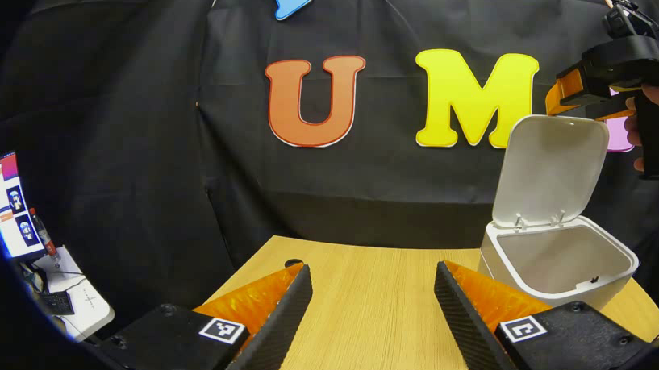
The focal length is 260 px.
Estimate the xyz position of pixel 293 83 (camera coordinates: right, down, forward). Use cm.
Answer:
(-10.9, -30.8, 64.8)

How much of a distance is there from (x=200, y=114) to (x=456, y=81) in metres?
0.772

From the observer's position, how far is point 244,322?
88 millimetres

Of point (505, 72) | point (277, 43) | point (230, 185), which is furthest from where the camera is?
point (230, 185)

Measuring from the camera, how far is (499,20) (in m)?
0.450

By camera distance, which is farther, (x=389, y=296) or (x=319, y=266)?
(x=319, y=266)

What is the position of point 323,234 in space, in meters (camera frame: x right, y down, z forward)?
(-0.021, 0.171, 0.779)

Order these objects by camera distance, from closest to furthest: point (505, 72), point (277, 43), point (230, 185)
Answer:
point (505, 72) → point (277, 43) → point (230, 185)

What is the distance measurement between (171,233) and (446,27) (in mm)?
1048

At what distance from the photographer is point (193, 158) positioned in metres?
0.743

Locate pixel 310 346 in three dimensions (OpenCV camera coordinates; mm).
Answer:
(-54, 350, 403)

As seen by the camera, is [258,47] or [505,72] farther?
[258,47]

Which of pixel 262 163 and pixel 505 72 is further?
pixel 262 163

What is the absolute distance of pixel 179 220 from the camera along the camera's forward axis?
72.2cm

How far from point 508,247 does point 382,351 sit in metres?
0.309

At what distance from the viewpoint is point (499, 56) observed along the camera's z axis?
1.614 ft

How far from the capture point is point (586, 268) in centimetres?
24.3

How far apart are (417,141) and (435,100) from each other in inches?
5.21

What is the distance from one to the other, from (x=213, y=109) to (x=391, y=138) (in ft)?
1.804

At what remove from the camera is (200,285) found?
787 millimetres

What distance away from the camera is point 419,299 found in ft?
1.656

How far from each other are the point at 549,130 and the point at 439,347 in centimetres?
46.1

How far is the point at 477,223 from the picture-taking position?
63.5 cm
